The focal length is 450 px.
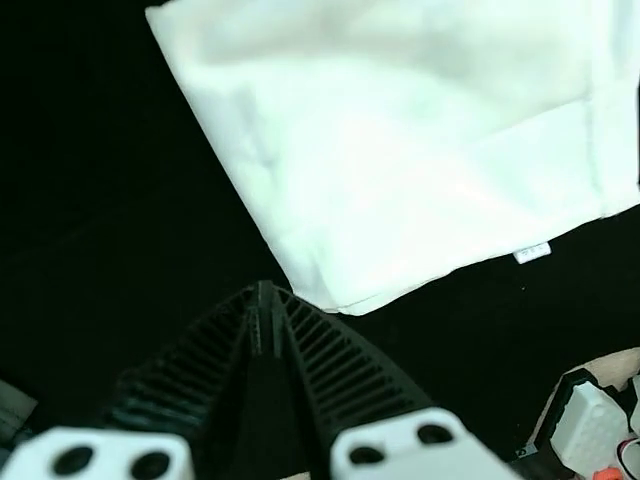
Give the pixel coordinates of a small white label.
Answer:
(531, 251)

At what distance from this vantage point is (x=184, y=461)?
0.236 ft

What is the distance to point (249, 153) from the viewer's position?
21.3 centimetres

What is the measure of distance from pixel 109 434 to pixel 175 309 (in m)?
0.17

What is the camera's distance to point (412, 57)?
0.20 meters

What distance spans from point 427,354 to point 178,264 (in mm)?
152

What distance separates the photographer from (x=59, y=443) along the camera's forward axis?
2.92 inches

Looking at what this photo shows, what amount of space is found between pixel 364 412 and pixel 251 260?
0.514 ft

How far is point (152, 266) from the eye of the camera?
0.24 meters

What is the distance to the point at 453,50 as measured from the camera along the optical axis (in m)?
0.20

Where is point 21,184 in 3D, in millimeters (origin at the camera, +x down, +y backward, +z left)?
(-23, -215, 136)

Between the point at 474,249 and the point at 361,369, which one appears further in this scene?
the point at 474,249

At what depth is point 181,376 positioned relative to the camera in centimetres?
9.3

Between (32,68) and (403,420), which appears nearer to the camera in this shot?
(403,420)

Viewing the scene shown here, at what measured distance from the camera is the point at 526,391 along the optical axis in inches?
11.23

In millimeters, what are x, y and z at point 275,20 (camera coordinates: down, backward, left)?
(-89, -191, 14)

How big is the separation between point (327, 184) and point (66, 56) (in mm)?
127
